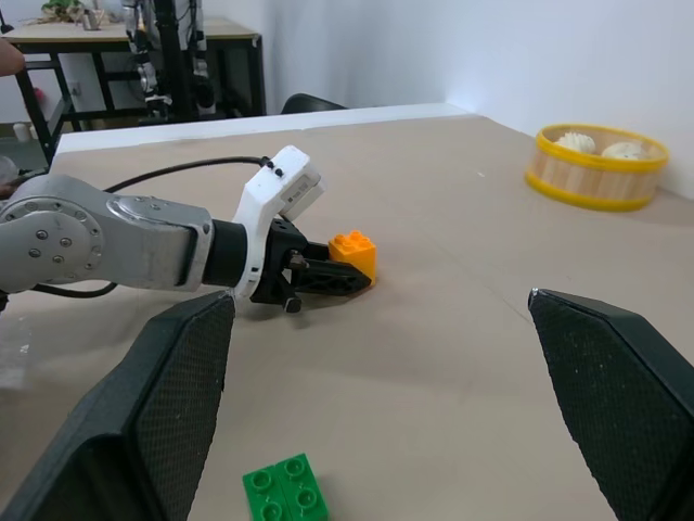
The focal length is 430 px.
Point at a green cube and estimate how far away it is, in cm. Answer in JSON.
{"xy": [278, 494], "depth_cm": 19.6}
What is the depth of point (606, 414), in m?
0.073
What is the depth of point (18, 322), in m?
0.307
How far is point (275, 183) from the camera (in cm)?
29.3
